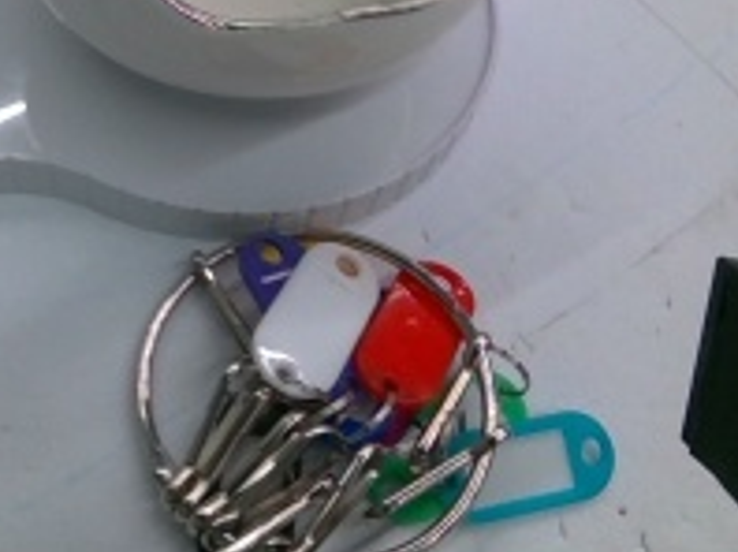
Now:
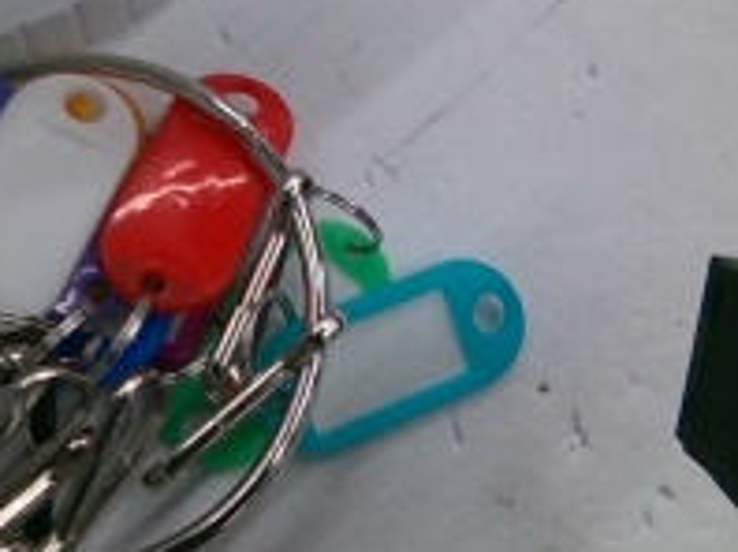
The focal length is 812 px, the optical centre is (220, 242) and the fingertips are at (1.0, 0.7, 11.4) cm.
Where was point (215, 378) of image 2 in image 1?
[418, 457]
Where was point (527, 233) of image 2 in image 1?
[618, 404]
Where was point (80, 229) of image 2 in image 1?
[347, 343]
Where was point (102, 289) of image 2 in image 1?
[356, 385]
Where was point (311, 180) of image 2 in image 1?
[490, 340]
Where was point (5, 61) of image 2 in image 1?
[287, 227]
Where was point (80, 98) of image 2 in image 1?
[345, 260]
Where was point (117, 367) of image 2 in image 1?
[360, 436]
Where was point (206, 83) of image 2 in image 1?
[423, 266]
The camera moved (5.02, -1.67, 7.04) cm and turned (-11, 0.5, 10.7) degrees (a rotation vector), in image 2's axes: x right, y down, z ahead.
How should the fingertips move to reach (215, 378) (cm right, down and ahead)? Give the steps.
Same point in image 1: (418, 457)
Lens distortion: small
Corrected for the turn = (418, 457) rotated by (11, -0.5, -10.7) degrees = (426, 259)
Disparity in x = 426 − 215 = 211 px
Pixels from centre = 426 − 220 = 206 px
Depth = (focal length × move right − pixels from centre × move ahead) / disparity = (812 × 5.02 − 206 × 7.04) / 211 = (4076.24 − 1450.24) / 211 = 2626 / 211 = 12.4 cm
Right of the camera = (x − centre x) × depth / focal length = (215 − 220) × 12.4 / 812 = -0.1 cm
Down from the camera = (y − centre y) × depth / focal length = (378 − 242) × 12.4 / 812 = 2.1 cm
Offset = (right, down, depth) − fingertips = (-0.1, 2.1, 12.4) − (1.0, 0.7, 11.4) = (-1.1, 1.4, 1.0) cm
Between the fingers? maybe
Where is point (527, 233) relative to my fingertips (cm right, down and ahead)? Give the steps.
Same point in image 1: (618, 404)
Lens distortion: small
Corrected for the turn = (618, 404) rotated by (11, -0.5, -10.7) degrees = (613, 172)
Disparity in x = 613 − 527 = 86 px
Pixels from centre = 613 − 220 = 393 px
Depth = (focal length × move right − pixels from centre × move ahead) / disparity = (812 × 5.02 − 393 × 7.04) / 86 = (4076.24 − 2766.72) / 86 = 1309.52 / 86 = 15.2 cm
Right of the camera = (x − centre x) × depth / focal length = (527 − 220) × 15.2 / 812 = 5.7 cm
Down from the camera = (y − centre y) × depth / focal length = (233 − 242) × 15.2 / 812 = -0.2 cm
Offset = (right, down, depth) − fingertips = (5.7, -0.2, 15.2) − (1.0, 0.7, 11.4) = (4.7, -0.9, 3.8) cm
Between the fingers? no
